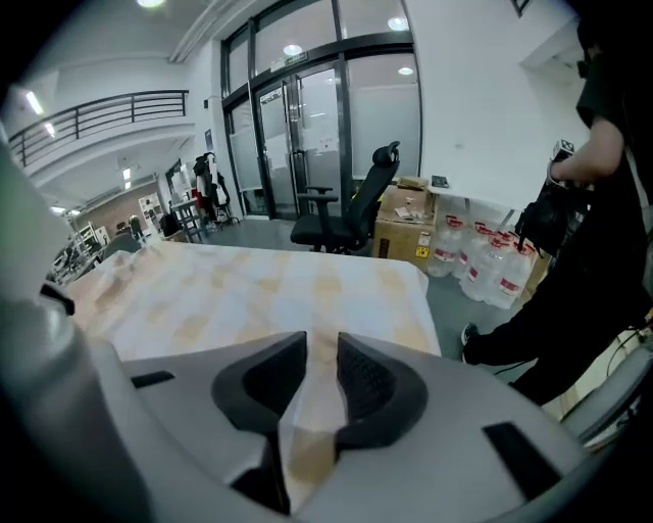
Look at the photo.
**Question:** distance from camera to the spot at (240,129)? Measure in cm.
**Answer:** 229.7 centimeters

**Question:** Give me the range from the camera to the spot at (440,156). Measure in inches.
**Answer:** 46.8 inches

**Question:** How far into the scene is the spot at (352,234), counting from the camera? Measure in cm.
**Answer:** 109.0 centimeters

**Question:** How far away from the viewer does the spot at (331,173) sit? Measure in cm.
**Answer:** 210.3 centimeters

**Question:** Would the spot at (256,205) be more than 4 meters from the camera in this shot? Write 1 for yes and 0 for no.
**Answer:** 0

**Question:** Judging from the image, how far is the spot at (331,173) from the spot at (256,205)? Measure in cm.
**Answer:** 194.3 centimeters

